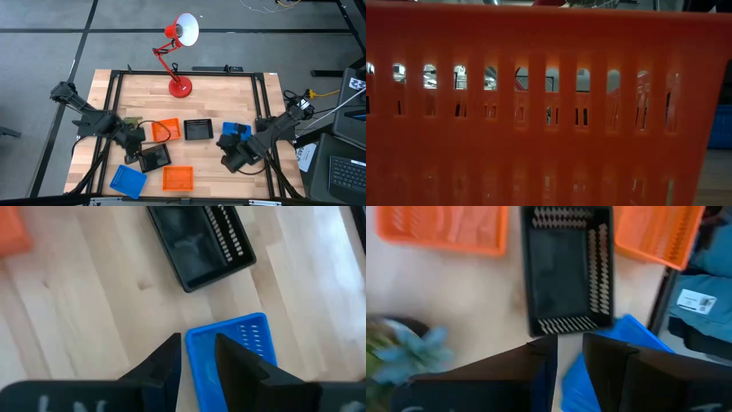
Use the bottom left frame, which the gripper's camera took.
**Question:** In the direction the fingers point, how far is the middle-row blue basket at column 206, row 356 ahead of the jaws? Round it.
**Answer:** 15 cm

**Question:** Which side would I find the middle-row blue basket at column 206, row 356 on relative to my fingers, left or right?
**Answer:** right

